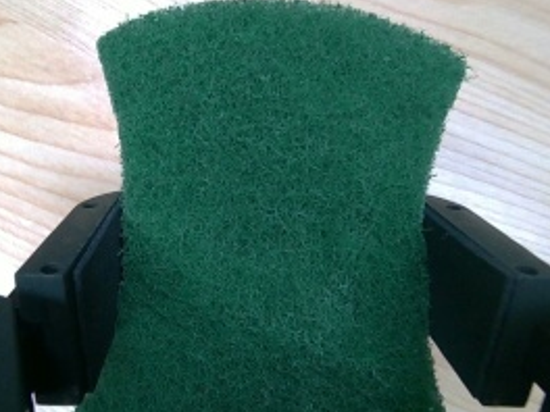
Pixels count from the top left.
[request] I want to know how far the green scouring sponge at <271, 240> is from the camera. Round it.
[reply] 8 cm
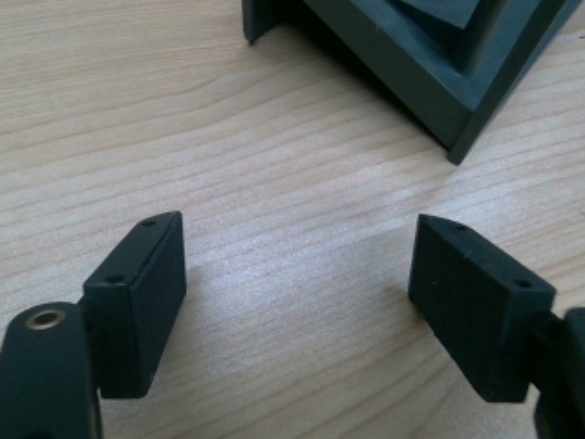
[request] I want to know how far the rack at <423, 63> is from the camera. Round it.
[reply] 12 cm
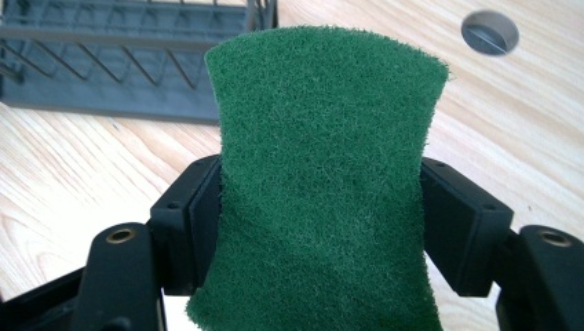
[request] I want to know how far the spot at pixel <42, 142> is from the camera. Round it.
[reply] 25 cm
